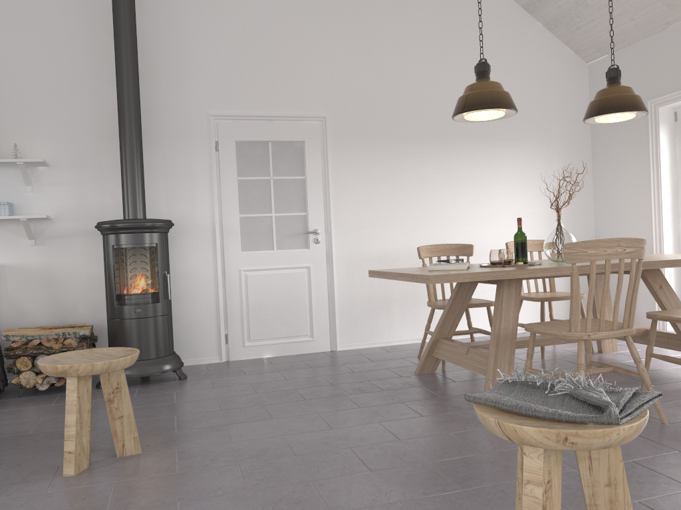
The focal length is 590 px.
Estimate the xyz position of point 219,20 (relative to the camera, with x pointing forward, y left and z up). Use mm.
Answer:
(4922, 1007, 1956)

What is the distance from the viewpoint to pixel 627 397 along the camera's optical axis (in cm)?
154

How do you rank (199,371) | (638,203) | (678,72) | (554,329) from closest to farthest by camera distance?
1. (554,329)
2. (199,371)
3. (678,72)
4. (638,203)

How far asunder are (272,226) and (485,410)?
3.70 m

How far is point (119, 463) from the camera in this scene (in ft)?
8.65

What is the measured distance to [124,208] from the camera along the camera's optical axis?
14.2ft

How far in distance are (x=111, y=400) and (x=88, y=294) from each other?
2182 mm

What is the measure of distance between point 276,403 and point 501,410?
2.17 metres

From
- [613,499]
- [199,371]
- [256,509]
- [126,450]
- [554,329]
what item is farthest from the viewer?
[199,371]

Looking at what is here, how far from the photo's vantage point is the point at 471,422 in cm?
299

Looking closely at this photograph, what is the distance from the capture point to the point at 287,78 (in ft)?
16.7

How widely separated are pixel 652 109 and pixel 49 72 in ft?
16.5

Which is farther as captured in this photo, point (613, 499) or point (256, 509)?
point (256, 509)

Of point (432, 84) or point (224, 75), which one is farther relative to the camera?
point (432, 84)

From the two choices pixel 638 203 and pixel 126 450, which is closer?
pixel 126 450

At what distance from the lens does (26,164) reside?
4392 mm

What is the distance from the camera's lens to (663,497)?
2.04m

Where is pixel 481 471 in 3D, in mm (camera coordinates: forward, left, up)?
(2351, -561, -863)

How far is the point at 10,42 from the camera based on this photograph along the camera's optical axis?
4489 millimetres

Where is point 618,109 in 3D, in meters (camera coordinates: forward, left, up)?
(3.84, -1.81, 0.95)

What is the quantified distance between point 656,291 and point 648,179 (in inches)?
74.9

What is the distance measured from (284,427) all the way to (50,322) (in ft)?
8.25

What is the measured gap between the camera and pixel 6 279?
14.7 feet
